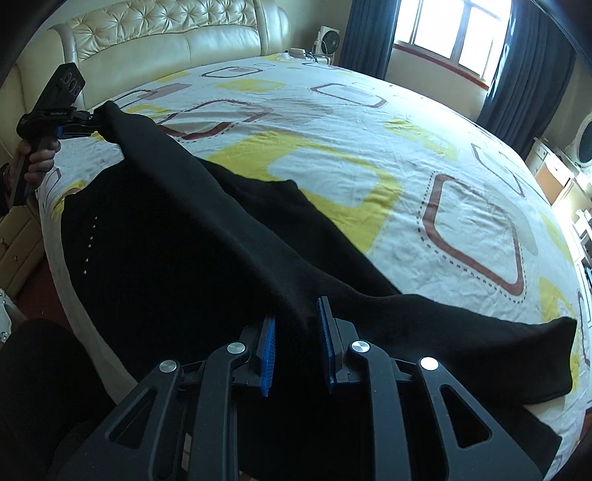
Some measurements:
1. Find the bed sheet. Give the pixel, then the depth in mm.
(333, 148), 344 millimeters
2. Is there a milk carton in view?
Nope.
